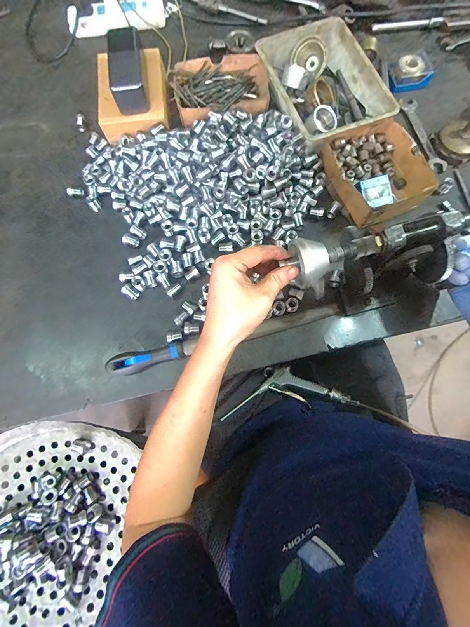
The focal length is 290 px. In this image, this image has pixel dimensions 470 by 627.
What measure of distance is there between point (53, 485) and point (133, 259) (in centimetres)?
36.8

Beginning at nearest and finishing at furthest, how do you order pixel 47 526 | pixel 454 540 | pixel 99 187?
1. pixel 454 540
2. pixel 47 526
3. pixel 99 187

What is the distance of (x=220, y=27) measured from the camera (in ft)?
2.13

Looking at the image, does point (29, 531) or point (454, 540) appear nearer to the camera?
point (454, 540)

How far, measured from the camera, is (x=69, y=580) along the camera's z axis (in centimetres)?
40.0

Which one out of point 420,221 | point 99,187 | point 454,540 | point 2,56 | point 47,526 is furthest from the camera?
point 2,56

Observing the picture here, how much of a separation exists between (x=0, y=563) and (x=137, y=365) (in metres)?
0.33

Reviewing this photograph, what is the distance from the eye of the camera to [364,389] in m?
0.55

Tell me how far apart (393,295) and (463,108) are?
44.6 centimetres

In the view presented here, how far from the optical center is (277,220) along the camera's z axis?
1.616 feet

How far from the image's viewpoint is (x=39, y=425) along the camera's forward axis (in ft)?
1.48

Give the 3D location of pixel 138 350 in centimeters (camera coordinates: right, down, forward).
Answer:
(-14.7, 5.7, 43.7)

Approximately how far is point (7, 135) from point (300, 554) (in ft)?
2.67

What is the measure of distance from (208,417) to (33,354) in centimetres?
33.4

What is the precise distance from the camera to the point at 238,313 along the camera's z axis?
272 mm

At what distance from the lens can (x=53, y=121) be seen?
58.7 cm

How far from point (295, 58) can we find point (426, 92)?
11.17 inches

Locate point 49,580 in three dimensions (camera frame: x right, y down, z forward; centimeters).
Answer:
(-26.4, 38.1, 40.9)

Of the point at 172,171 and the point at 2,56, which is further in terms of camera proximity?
the point at 2,56

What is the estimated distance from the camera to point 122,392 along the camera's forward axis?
0.43 metres

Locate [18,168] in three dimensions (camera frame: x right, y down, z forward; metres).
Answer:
(-0.419, -0.280, 0.554)

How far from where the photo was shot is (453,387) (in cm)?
97.6

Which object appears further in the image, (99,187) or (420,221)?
(99,187)
